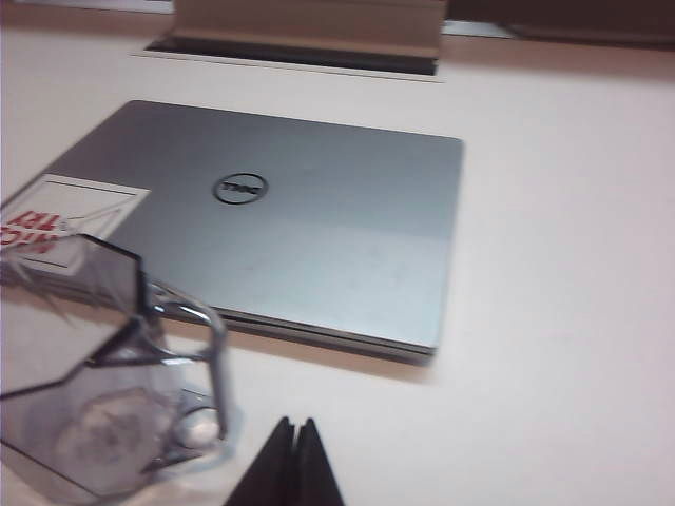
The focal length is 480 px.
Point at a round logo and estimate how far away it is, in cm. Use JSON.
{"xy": [237, 189], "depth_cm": 36.2}
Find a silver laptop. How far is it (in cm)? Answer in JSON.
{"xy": [308, 229], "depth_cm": 32.9}
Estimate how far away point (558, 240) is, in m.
0.352
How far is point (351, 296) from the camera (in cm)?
28.5
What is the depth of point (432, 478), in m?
0.229
